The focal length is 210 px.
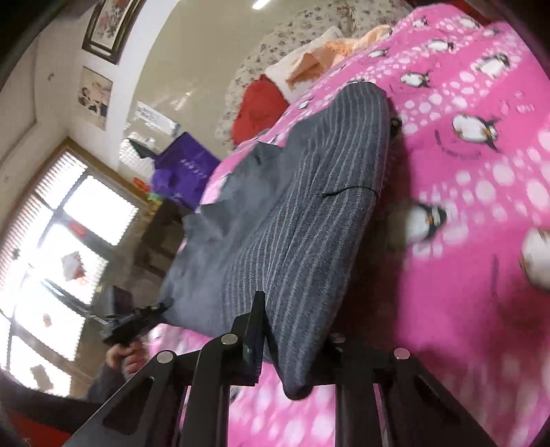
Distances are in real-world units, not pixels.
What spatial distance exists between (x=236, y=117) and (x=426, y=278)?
43.88 inches

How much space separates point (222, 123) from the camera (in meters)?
1.116

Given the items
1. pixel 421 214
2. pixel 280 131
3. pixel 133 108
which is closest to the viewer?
pixel 421 214

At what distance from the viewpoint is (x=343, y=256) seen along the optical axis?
0.107 metres

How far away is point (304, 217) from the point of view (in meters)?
0.130

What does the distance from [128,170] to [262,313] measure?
9.843 ft

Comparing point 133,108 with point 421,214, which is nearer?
point 421,214

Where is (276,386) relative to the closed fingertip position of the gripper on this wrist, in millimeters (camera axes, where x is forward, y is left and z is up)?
(15, 3, -79)

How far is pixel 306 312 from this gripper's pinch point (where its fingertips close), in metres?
0.039

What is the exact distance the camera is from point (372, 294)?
13.3 centimetres

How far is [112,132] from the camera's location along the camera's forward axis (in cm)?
160.8

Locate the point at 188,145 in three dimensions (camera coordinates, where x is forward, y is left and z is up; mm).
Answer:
(817, 400, 437)

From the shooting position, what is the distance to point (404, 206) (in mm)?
146

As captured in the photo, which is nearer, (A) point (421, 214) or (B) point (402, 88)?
(A) point (421, 214)

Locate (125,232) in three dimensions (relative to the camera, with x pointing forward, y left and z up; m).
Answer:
(2.235, 1.973, 0.137)

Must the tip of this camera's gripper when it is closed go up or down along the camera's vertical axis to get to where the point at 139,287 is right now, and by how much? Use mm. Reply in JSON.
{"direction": "down", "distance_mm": 533}

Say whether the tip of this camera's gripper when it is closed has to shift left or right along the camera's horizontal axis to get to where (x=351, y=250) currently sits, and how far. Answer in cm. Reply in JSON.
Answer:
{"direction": "right", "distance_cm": 3.8}

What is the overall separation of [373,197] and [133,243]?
289.0 centimetres

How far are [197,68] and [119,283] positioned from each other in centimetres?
246.4

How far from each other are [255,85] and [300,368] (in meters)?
1.092

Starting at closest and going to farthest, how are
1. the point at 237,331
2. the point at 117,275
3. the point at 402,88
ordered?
the point at 237,331
the point at 402,88
the point at 117,275

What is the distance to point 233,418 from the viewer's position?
0.146 meters

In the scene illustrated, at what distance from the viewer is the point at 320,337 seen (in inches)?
3.23

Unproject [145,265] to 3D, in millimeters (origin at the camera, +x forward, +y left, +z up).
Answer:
(2218, 1619, -274)

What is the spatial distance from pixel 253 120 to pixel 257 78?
246mm

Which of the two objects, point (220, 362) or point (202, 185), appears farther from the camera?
point (202, 185)

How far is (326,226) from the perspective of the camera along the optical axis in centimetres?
11.9
